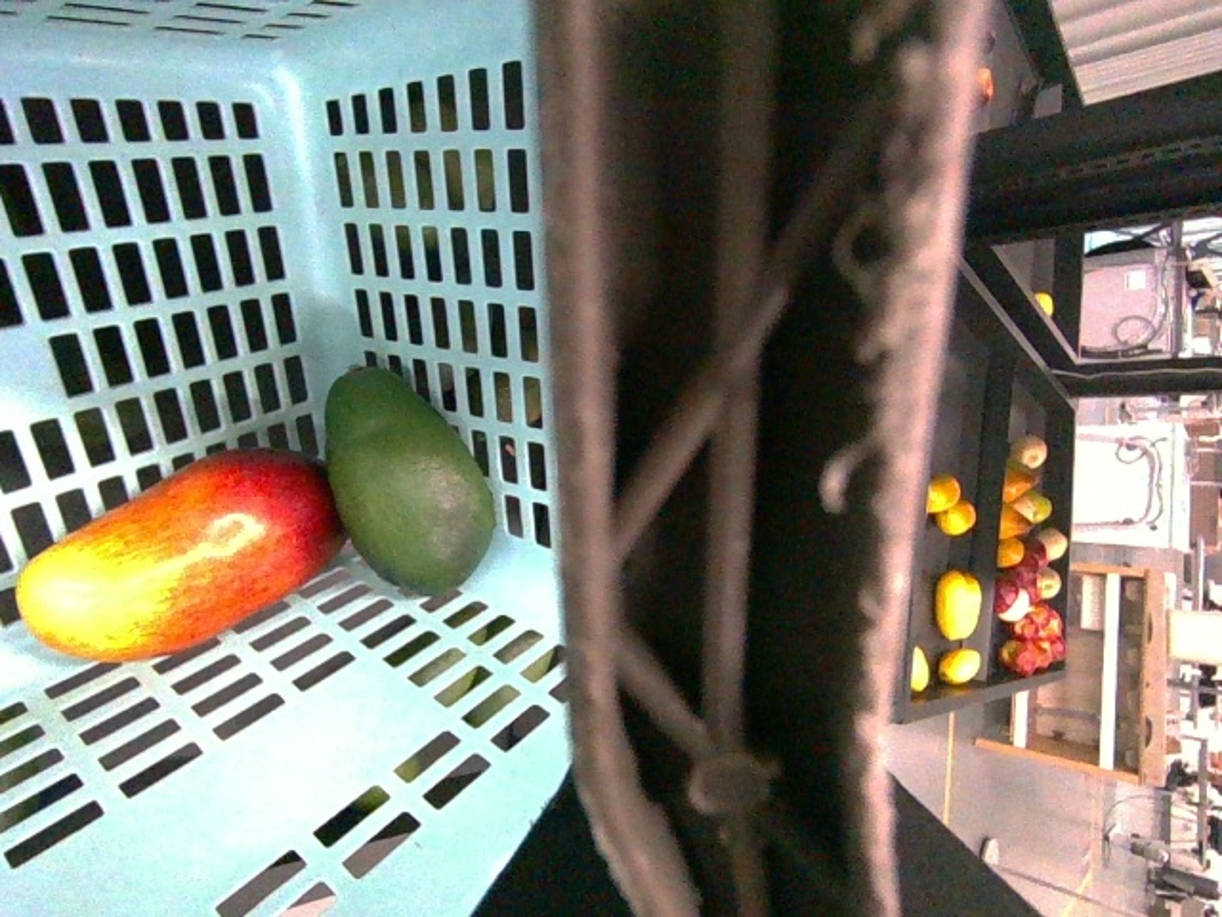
To approach the mango from the side facing the avocado, do I come in from the right or left, in the camera view?
right
Which direction, left or right in the image, do you nudge the mango to move it farther from the avocado?
left
Suppose you trimmed away the left half of the picture. Would most of the basket at pixel (170,228) remain?
no
